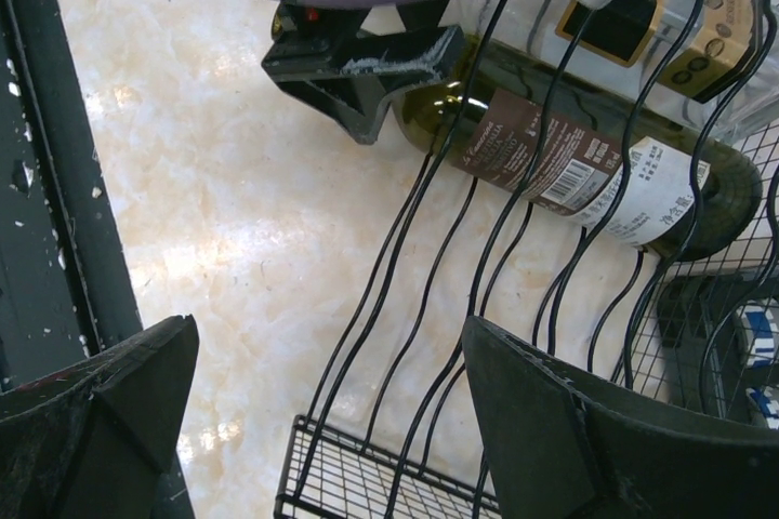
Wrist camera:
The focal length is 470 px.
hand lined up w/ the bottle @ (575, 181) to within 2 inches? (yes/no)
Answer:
no
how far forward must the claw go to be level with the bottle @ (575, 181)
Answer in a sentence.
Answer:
That'd be 4.8 inches.
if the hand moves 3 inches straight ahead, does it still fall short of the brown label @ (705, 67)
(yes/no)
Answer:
yes
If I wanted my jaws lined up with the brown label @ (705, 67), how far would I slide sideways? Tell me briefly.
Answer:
Estimate: 8.4 inches to the right.
